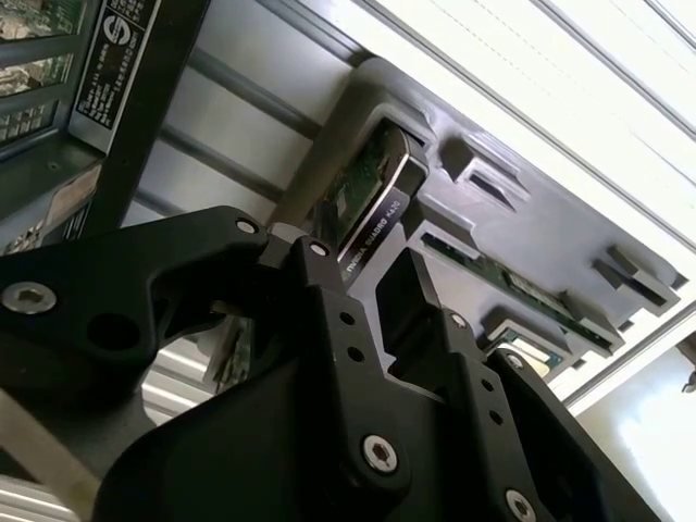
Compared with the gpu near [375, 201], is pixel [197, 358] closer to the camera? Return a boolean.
false
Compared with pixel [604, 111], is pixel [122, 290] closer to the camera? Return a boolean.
true
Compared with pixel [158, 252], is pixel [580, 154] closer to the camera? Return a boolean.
false
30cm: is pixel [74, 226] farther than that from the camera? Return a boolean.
false
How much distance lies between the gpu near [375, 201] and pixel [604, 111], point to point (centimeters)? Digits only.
14
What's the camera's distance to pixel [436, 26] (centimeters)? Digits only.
19
